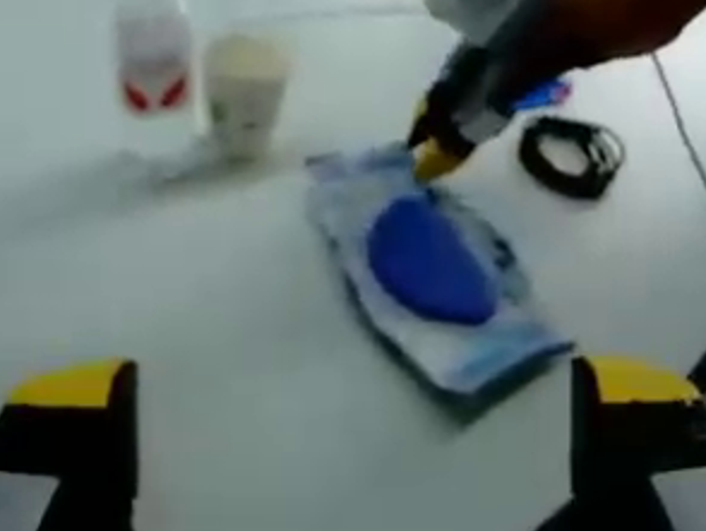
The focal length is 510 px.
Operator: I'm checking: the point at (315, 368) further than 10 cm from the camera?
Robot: Yes
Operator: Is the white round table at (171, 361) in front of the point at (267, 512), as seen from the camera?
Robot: No
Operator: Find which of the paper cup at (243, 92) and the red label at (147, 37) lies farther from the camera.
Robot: The paper cup
